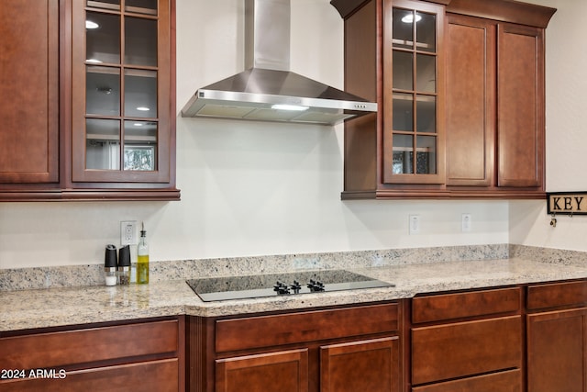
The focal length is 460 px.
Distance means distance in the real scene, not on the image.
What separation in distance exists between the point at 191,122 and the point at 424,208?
5.14 ft

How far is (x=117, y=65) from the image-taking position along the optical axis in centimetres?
202

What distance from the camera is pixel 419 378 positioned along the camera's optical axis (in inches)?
87.7

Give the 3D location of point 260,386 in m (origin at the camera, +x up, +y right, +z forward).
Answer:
(-0.80, -0.14, 1.93)

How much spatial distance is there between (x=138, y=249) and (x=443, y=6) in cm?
213

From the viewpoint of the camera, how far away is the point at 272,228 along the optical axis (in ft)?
8.57

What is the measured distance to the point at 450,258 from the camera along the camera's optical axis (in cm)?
302

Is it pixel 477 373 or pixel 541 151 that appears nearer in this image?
pixel 477 373

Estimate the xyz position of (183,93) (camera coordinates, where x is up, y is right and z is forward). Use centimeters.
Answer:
(55, -58, 244)

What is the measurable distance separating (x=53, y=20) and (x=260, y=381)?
174 cm

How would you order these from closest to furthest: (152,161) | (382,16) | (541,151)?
(152,161)
(382,16)
(541,151)

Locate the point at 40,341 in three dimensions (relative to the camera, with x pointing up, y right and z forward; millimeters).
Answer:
(-523, -912, 1655)

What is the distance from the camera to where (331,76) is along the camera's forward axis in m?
2.74

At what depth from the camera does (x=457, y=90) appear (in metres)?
2.70

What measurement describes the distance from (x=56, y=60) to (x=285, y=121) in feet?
3.88

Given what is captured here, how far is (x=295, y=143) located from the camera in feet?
8.73

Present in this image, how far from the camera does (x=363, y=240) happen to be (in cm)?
281

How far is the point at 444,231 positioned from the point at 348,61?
1.27 meters

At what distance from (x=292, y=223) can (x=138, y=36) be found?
1261 millimetres

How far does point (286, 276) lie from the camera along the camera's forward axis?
2465 mm

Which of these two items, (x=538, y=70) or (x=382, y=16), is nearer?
(x=382, y=16)

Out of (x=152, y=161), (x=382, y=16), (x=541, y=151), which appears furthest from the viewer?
(x=541, y=151)

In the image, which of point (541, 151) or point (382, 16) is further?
point (541, 151)
